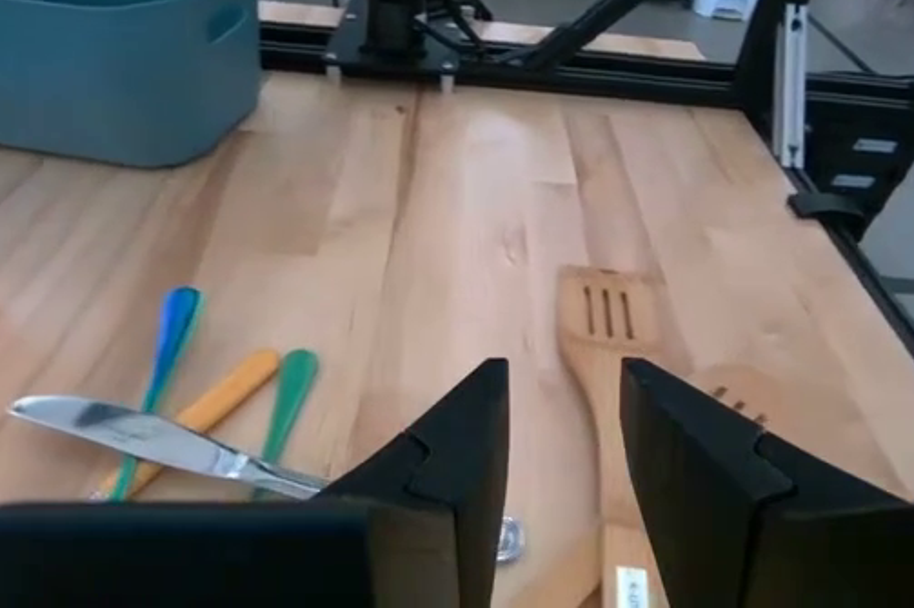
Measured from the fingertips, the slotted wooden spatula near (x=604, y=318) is 25.7 cm away.
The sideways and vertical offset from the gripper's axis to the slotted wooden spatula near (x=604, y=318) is 4.5 cm right and 8.7 cm down.
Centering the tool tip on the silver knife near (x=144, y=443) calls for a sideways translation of 17.2 cm left.
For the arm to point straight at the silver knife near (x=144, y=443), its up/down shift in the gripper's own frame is 9.6 cm down.
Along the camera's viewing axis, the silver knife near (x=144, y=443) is 25.5 cm out.
